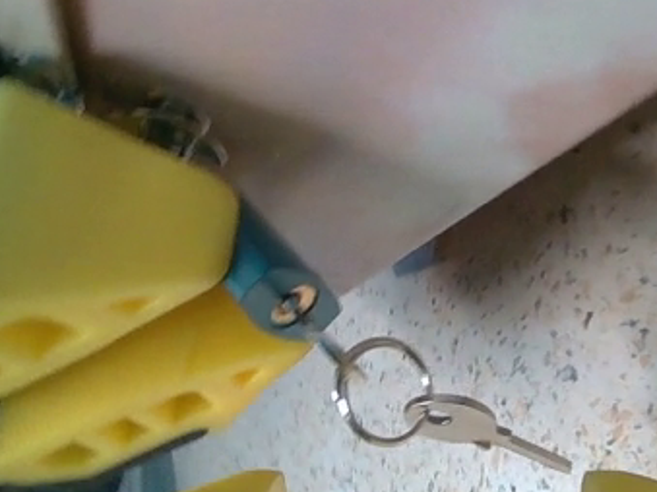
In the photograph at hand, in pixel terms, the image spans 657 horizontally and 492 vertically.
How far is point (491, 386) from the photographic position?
0.18 meters

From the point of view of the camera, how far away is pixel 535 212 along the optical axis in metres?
0.18

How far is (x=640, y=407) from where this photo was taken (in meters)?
0.13

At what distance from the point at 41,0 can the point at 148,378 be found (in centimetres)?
5.9

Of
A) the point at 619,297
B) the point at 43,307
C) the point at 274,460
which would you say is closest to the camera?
the point at 43,307

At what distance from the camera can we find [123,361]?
122 millimetres

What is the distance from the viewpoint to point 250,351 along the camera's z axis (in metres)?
0.12

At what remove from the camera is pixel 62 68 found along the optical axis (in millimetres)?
133

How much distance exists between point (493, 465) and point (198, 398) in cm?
7.2

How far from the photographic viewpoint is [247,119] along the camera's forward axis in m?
0.13

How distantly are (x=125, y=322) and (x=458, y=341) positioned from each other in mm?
113

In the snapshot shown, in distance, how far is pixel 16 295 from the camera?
0.10m

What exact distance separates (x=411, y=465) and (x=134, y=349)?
11.2 cm

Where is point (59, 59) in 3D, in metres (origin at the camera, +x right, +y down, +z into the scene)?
(-0.044, -0.031, 0.130)

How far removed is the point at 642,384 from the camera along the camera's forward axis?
0.432ft

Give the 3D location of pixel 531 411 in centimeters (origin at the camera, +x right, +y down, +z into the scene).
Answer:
(4.4, 3.6, 16.2)

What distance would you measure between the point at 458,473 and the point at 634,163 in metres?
0.09

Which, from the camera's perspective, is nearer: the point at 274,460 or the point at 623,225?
the point at 623,225

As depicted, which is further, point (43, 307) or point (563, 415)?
point (563, 415)

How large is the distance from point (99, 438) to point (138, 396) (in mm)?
17

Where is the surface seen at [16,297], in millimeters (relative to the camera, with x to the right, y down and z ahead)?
(-39, 6, 101)

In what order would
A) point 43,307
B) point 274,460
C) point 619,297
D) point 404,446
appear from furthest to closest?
1. point 274,460
2. point 404,446
3. point 619,297
4. point 43,307
